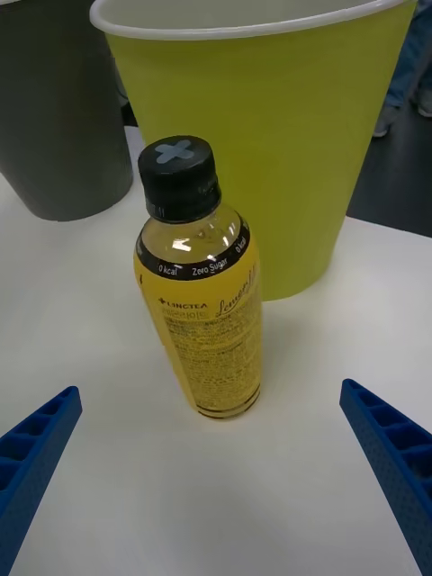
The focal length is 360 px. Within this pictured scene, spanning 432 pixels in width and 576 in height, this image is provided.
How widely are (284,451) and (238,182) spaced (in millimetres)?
191

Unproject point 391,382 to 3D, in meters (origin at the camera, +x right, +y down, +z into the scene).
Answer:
(0.140, 0.072, 0.275)

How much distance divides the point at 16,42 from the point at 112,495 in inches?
14.98

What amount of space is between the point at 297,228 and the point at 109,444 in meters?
0.222

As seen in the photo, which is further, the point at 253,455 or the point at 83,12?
the point at 83,12

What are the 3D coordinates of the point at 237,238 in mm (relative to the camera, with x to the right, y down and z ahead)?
(11, -24, 157)

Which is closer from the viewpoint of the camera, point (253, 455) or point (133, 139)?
point (253, 455)

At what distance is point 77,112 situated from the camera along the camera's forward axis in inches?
14.78

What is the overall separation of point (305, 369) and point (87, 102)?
1.154ft

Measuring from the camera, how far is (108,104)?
0.403m

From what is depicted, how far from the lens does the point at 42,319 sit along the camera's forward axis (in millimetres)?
368

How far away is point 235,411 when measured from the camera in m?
0.259

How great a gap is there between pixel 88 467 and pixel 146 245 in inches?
7.79

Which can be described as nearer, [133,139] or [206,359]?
[206,359]

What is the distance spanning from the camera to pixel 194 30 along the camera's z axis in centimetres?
16.4

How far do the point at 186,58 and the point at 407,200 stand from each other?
157.5 cm

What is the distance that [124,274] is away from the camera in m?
0.396

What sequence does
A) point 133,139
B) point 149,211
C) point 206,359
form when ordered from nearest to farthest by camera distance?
point 149,211, point 206,359, point 133,139

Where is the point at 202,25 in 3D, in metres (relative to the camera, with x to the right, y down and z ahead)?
(-0.009, -0.235, 0.309)

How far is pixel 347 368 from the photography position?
288 mm

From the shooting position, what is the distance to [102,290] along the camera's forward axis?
38.5 cm

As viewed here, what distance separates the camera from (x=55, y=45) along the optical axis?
322mm

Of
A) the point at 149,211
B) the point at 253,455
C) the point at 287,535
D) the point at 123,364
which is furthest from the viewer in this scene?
the point at 123,364
